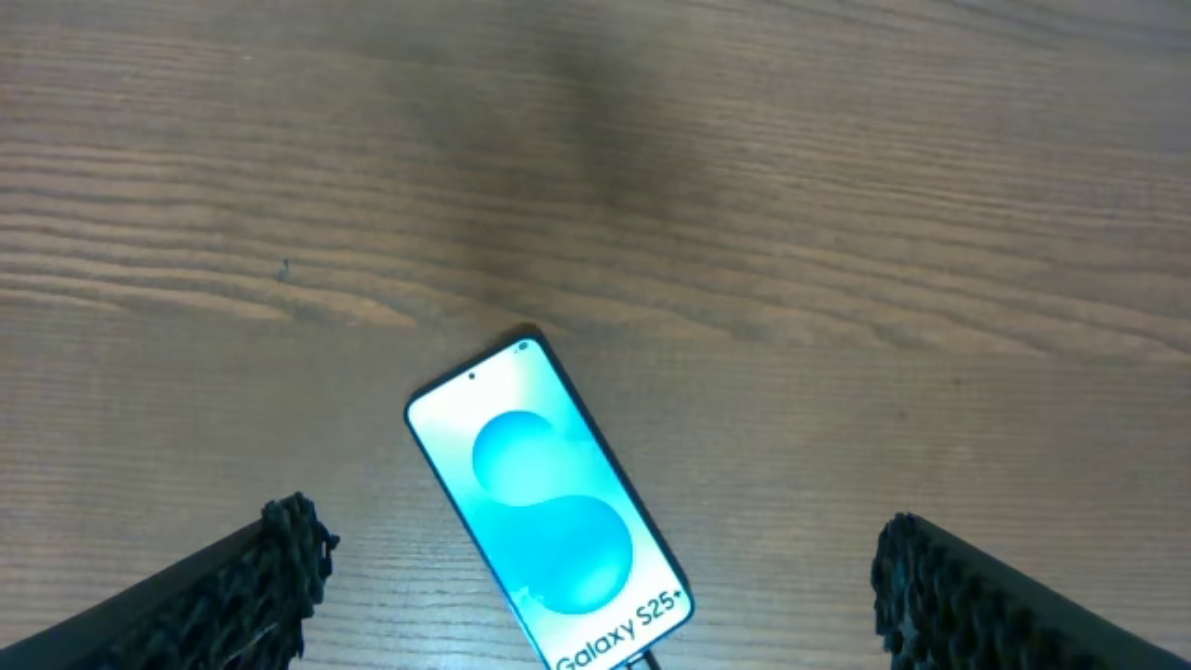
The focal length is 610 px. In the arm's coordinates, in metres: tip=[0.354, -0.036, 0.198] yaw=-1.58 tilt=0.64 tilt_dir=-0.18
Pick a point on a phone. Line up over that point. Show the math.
Phone: at (553, 507)
Where the gripper would land: (546, 477)
Error right in the image ≈ 0.004 m
Error up in the image ≈ -0.013 m
Image right, in the arm's axes = (cos(yaw), sin(yaw)) = (cos(-1.58), sin(-1.58)) = (-0.009, -1.000)
Image up, in the arm's axes = (-sin(yaw), cos(yaw)) = (1.000, -0.009)
Move = error right × image right + error up × image up = 0.004 × (-0.009, -1.000) + (-0.013) × (1.000, -0.009) = (-0.013, -0.004) m
Goal = tip + move = (0.354, -0.036) + (-0.013, -0.004) = (0.341, -0.040) m
Length of the move = √((-0.013)² + (-0.004)²) = 0.014 m
Lined up before the move (within 0.02 m)? 0.014 < 0.02, so yes
